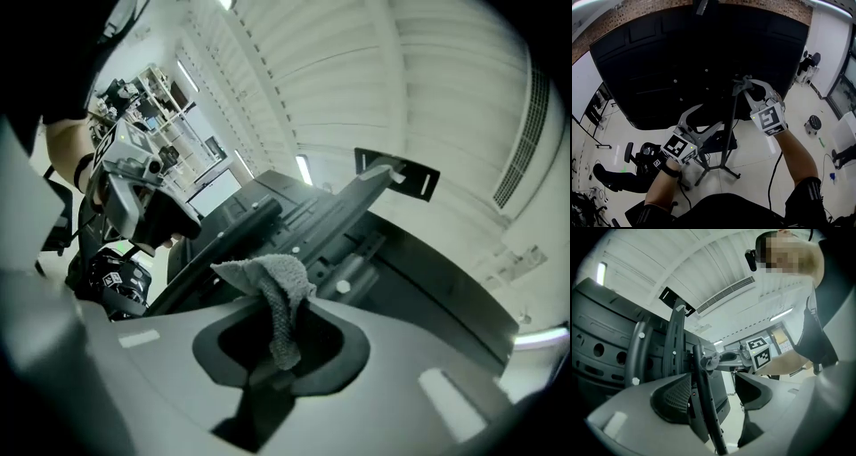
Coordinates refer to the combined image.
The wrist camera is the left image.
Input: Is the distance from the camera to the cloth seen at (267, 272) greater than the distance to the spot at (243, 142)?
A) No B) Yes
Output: A) No
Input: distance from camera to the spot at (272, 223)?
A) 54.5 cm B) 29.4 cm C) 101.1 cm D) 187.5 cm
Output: B) 29.4 cm
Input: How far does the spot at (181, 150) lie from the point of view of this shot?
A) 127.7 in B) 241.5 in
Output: A) 127.7 in
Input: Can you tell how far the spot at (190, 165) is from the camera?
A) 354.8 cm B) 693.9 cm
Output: A) 354.8 cm
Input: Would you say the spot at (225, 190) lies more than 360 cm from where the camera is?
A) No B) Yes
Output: A) No
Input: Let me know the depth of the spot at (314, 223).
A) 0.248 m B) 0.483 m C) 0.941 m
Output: A) 0.248 m
